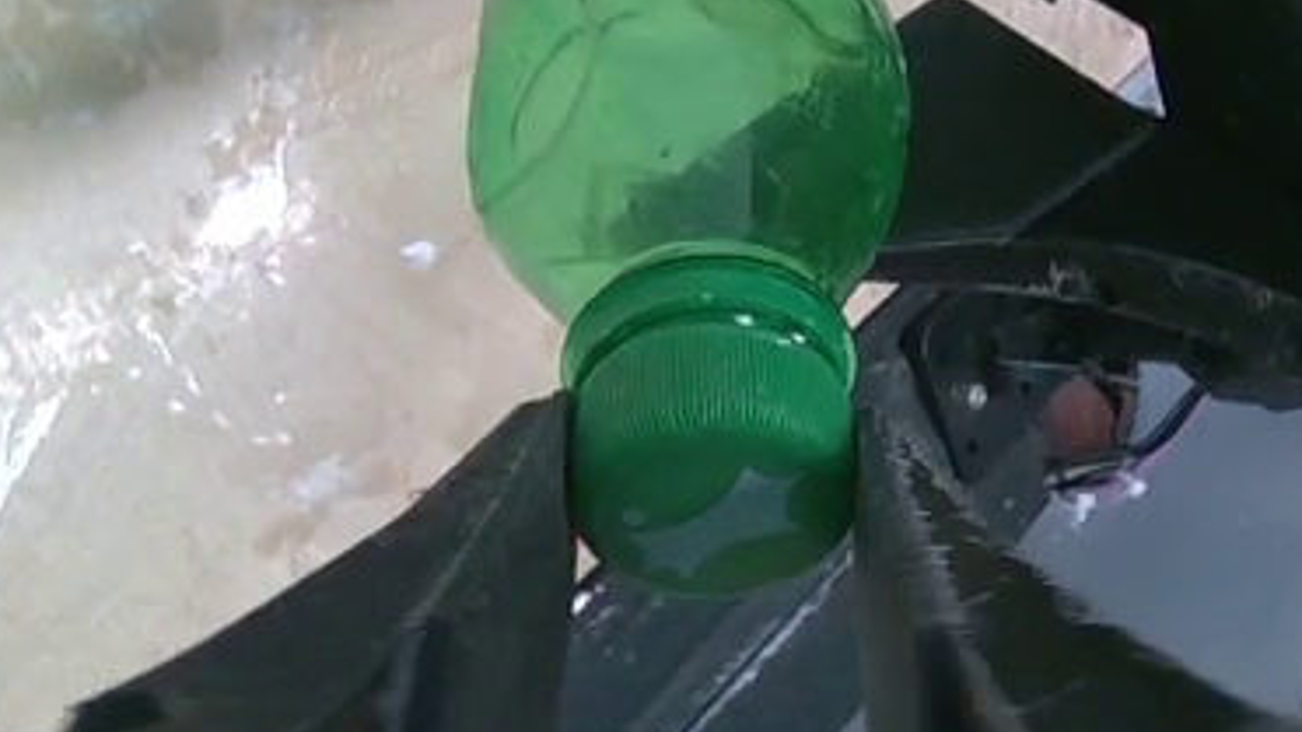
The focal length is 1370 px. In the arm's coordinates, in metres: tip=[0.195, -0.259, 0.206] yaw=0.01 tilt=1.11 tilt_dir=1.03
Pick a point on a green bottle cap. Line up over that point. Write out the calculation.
Green bottle cap: at (712, 362)
Spot straight below the gripper: (52, 330)
Offset right in the picture: about -0.009 m, after correcting for the viewing angle (in raw pixels, the point is right of the landing spot)
Offset up in the picture: about 0.007 m, after correcting for the viewing angle (in raw pixels, the point is below the landing spot)
Picture right, in the arm's axes = (cos(yaw), sin(yaw)) = (cos(0.01), sin(0.01)) = (1.000, 0.010)
Picture up, in the arm's axes = (-sin(yaw), cos(yaw)) = (-0.010, 1.000)
Move = offset right * picture right + offset up * picture up = -0.009 * (1.000, 0.010) + 0.007 * (-0.010, 1.000) = (-0.009, 0.007) m
Goal = tip + move = (0.195, -0.259) + (-0.009, 0.007) = (0.186, -0.252) m
Length of the move = sqrt((-0.009)^2 + 0.007^2) = 0.011 m
Already lined up (within 0.02 m)? 0.011 < 0.02, so yes
